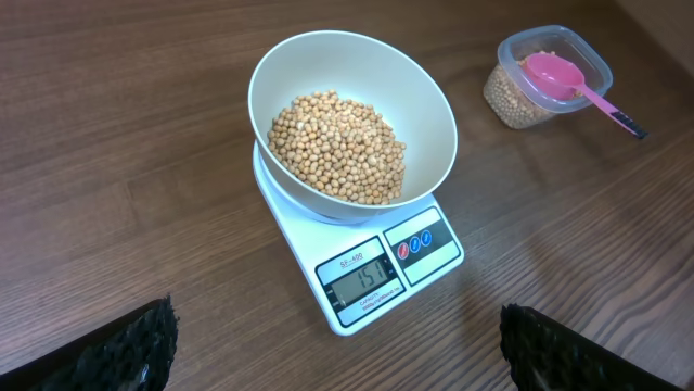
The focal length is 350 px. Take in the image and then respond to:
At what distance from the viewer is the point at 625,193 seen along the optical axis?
47.4cm

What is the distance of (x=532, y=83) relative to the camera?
400 millimetres

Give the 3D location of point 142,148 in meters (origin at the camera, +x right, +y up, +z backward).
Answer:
(-0.186, 0.044, -0.317)

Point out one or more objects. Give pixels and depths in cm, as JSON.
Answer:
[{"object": "beans", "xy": [337, 147], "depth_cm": 29.4}, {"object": "bench", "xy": [131, 163], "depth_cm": 30.8}, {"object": "scale", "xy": [382, 273], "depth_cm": 31.1}, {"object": "bowl", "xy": [423, 121], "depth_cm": 32.1}]

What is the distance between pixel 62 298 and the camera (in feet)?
0.827

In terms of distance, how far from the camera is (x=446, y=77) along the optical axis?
474 millimetres

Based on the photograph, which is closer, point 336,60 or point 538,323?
point 538,323

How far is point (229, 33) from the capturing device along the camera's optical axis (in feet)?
1.326

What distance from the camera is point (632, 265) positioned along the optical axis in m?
0.421

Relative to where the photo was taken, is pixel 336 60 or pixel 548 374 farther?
pixel 336 60

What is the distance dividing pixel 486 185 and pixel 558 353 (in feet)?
1.175

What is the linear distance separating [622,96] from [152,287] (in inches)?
28.46

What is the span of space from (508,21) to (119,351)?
68.3 cm

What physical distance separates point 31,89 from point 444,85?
443 mm

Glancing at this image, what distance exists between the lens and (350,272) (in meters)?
0.300

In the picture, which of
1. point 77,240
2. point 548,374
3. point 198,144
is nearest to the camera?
point 548,374

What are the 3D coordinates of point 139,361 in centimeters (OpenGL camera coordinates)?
(-4.8, -3.8, -8.0)

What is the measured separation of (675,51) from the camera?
69.8 centimetres
